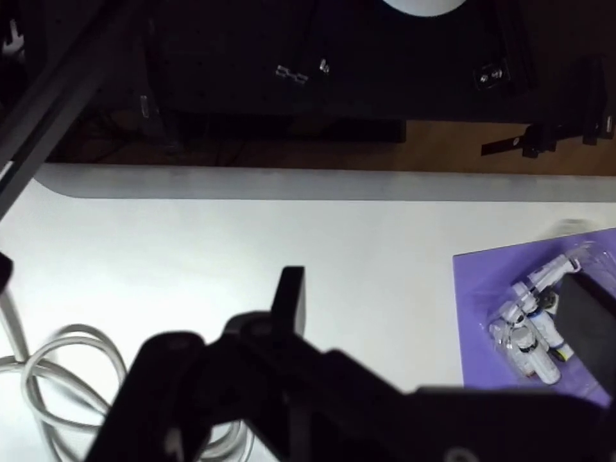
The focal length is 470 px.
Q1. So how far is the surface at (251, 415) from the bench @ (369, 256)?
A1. About 43.1cm.

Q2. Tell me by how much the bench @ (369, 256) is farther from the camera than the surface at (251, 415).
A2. I'd say 42.2cm.

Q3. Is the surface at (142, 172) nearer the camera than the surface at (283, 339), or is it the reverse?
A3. The surface at (283, 339).

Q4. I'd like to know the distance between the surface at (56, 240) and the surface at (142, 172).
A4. ~10.5cm

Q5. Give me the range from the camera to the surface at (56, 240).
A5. It's 48.7cm away.

